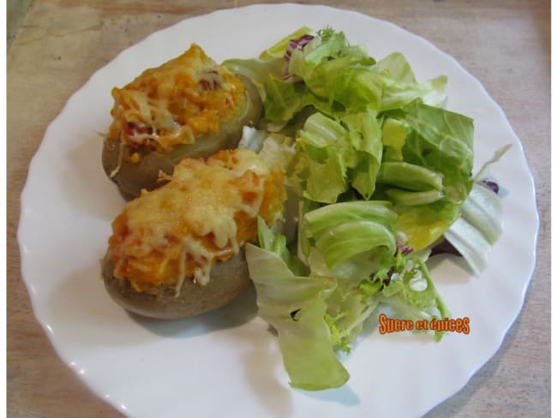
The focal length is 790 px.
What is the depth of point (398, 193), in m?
0.401
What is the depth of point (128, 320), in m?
0.372
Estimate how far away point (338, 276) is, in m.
0.377
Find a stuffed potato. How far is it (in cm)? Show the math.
Position in the image: (192, 235)
Edges: (118, 303), (266, 166)
Apparent span = sqrt((266 - 118)^2 + (303 - 166)^2) = 202 px
Actual span: about 9.3 cm
Distance from the camera = focal length * actual span / apparent span = 790 * 9.3 / 202 = 36.4 cm
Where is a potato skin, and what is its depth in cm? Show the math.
Position in the image: (167, 160)
Edges: (110, 179), (261, 110)
Apparent span = sqrt((261 - 110)^2 + (179 - 110)^2) = 166 px
Actual span: about 8.5 cm
Distance from the camera = focal length * actual span / apparent span = 790 * 8.5 / 166 = 40.5 cm
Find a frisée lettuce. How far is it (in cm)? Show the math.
Position in the image: (353, 194)
Edges: (340, 385), (358, 45)
Apparent span = sqrt((358 - 340)^2 + (385 - 45)^2) = 340 px
Actual span: about 17.0 cm
Distance from the camera = focal length * actual span / apparent span = 790 * 17.0 / 340 = 39.5 cm
